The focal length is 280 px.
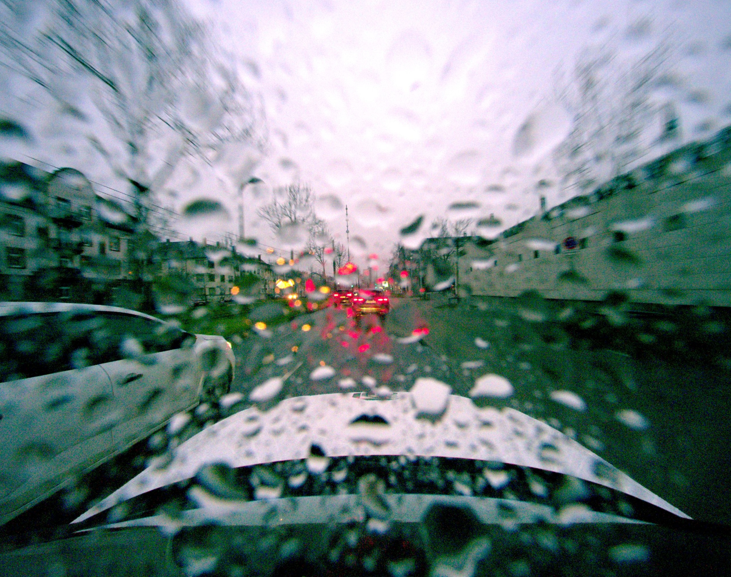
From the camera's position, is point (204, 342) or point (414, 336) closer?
point (204, 342)

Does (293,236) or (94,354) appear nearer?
(94,354)

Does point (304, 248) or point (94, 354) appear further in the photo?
point (304, 248)

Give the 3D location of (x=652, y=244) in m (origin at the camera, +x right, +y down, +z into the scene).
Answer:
(12.67, -1.93, 11.86)

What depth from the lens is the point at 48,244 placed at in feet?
107

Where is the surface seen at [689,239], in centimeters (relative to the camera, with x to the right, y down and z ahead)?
(1261, -188, 1042)

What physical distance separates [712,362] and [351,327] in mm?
10678

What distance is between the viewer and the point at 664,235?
37.2ft

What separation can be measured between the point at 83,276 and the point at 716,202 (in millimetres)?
55384

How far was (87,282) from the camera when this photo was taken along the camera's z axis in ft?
121

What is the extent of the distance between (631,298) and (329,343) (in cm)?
1473

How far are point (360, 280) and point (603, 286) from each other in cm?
1322

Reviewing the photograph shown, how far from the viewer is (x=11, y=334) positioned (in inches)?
69.3

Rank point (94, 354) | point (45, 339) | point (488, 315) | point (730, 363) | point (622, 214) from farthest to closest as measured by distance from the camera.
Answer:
point (622, 214) > point (488, 315) > point (730, 363) > point (94, 354) > point (45, 339)

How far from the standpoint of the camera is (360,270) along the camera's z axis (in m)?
13.1

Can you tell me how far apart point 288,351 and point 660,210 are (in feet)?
52.3

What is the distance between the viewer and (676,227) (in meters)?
10.8

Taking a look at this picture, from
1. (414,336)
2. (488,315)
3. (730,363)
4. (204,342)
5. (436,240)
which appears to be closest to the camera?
(204,342)

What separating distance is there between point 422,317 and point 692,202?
37.2 ft

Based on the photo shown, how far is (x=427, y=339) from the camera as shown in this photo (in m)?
8.05

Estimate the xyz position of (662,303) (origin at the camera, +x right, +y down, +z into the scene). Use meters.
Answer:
(12.76, 0.65, 11.56)

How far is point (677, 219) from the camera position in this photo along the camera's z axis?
34.9 feet

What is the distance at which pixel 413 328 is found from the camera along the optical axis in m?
10.3
